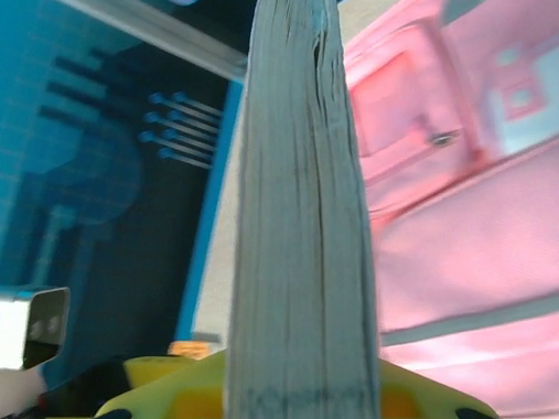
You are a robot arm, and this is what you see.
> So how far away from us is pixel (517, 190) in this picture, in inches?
10.3 inches
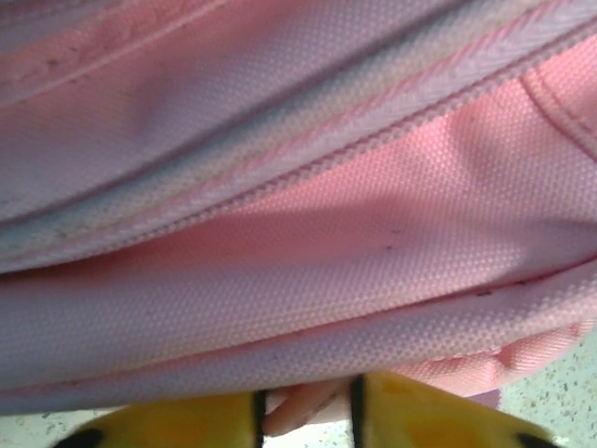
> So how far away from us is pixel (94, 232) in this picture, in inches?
2.7 inches
